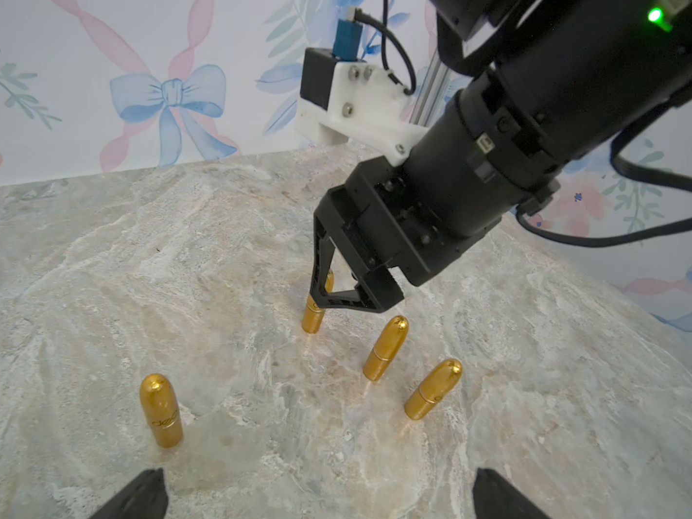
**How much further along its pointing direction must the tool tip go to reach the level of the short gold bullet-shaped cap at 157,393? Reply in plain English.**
7.8 cm in the pointing direction.

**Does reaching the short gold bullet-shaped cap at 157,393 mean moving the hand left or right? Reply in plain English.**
My answer: left.

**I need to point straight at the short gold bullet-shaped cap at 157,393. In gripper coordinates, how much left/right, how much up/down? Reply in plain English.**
It's 9.1 cm to the left and 4.1 cm down in the gripper's frame.

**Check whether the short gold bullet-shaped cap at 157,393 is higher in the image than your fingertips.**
Yes.

